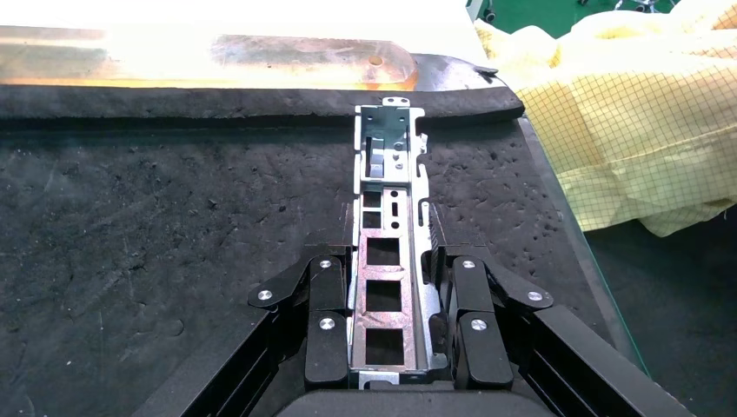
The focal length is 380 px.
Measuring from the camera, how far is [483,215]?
0.196 meters

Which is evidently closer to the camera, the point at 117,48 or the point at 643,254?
the point at 117,48

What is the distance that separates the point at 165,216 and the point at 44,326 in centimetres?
5.6

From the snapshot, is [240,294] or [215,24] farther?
[215,24]

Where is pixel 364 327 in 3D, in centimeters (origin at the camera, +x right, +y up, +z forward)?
(-0.2, -4.2, 13.8)

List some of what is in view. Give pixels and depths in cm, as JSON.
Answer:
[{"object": "black container", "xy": [174, 226], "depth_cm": 16.3}]

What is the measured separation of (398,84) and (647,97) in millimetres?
204

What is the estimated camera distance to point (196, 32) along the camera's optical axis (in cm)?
22.5

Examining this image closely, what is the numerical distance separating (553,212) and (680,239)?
20.8 centimetres

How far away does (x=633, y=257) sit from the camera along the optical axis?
30.7 cm

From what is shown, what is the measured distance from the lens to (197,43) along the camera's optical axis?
0.718 feet

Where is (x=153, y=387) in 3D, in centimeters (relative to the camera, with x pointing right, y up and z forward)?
(-7.7, -6.1, 13.2)

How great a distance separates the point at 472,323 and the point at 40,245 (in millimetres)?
167

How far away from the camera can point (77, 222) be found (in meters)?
0.157

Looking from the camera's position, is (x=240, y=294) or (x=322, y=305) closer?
(x=322, y=305)

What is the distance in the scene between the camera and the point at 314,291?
103mm

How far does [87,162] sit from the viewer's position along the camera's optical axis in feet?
0.561

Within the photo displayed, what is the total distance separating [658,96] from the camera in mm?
286
